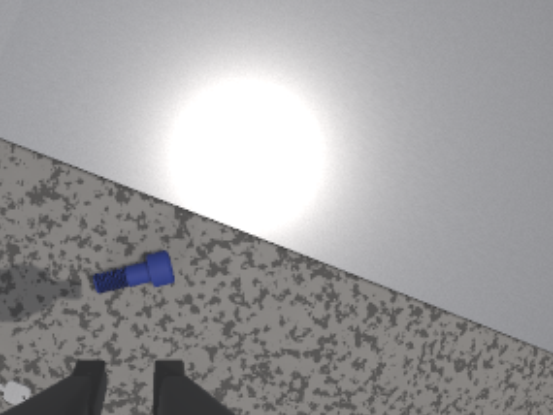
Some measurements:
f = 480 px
the point at (70, 206) camera range ... 40.9 centimetres
the point at (231, 392) camera range ... 45.8 centimetres
the key located at (12, 390) camera range ... 40.5 centimetres
the bolt located at (138, 274) camera range ... 40.4 centimetres
the point at (377, 196) camera range ... 119.9 centimetres
